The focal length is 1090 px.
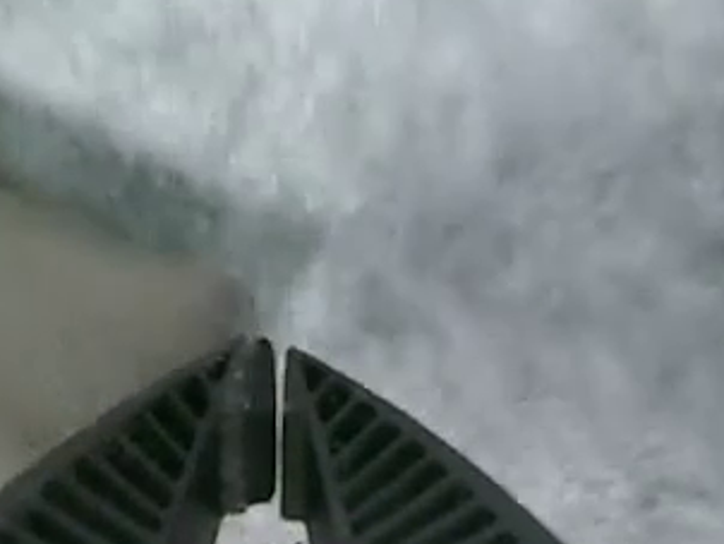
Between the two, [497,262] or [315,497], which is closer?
[315,497]

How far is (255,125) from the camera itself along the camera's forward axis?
140 millimetres

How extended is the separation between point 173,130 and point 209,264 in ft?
0.062

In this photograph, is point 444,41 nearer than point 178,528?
No

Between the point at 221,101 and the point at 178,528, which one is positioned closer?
the point at 178,528

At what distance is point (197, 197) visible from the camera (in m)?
0.143

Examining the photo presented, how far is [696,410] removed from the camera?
15.7 cm

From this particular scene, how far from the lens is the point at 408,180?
0.472 ft

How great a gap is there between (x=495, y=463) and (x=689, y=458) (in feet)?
0.090

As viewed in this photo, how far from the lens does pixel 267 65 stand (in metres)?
0.138

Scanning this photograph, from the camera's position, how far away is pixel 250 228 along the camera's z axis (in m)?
0.145

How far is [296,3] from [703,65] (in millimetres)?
53

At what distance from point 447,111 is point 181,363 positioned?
4.8cm

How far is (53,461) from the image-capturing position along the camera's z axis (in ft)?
0.343

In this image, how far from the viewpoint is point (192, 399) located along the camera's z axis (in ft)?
0.402

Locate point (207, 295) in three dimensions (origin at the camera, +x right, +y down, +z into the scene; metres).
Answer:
(-0.021, 0.003, 0.145)

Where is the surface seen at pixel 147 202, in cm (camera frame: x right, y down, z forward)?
(-2.9, -0.9, 14.3)

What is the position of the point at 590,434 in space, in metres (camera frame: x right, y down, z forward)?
(0.032, 0.023, 0.158)

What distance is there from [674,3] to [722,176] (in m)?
0.024

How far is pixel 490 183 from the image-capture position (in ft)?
0.475

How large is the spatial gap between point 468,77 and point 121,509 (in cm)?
7.0
